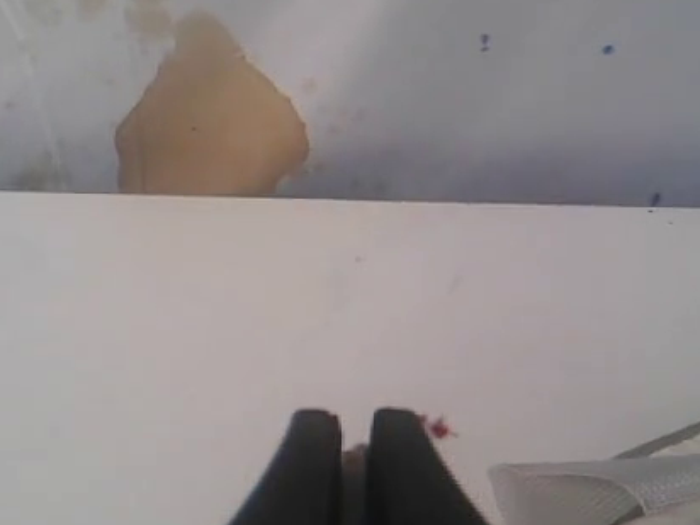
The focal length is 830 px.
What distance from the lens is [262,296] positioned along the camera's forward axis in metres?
0.455

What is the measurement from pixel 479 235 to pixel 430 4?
0.140 m

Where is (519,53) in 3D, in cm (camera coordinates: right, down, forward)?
(9.6, -11.8, 47.1)

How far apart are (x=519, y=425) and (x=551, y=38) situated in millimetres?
214

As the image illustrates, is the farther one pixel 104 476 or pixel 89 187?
pixel 89 187

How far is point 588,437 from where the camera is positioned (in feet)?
1.324

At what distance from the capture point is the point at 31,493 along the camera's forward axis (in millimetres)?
374

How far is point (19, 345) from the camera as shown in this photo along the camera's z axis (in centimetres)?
43.0

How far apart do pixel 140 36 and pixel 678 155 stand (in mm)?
342

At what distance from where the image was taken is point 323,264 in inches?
18.74

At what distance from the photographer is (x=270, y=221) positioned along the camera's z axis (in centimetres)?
49.8

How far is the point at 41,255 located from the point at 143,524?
0.179 metres

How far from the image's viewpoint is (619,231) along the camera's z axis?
513mm

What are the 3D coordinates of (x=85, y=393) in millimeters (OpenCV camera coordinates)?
(-128, 63, 409)

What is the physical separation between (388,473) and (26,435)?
34.1 centimetres

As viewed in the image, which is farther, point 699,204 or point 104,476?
point 699,204

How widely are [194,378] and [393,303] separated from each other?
115 mm

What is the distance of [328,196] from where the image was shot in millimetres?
543

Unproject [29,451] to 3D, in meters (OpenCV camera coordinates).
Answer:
(-0.147, 0.086, 0.388)

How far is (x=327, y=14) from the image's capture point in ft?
1.451
